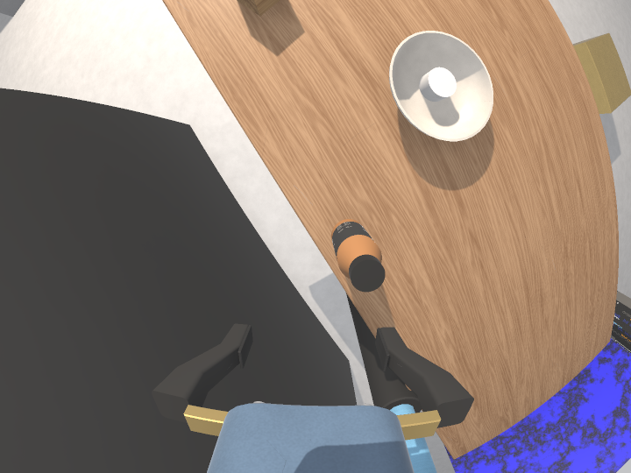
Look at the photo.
### Could you say whether point (412, 255) or the cap is closer to the end effector tips?
1) point (412, 255) 2) the cap
1)

### The bowl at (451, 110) within 50 centimetres of the fingers' ends?
1) Yes 2) No
1)

### Move the jaws to point at the bottle: how far each way?
1) right 4 centimetres / up 1 centimetre 2) left 4 centimetres / up 1 centimetre
1)

